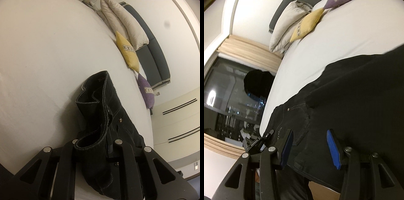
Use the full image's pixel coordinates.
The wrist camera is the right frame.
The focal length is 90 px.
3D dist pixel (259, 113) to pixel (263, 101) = 0.48 meters
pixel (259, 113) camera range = 2.27 meters
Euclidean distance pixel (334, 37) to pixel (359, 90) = 0.29 meters
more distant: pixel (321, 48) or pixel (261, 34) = pixel (261, 34)
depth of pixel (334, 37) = 0.30 meters
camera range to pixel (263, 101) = 2.00 meters
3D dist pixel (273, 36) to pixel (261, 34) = 0.93 meters
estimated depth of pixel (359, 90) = 0.12 meters
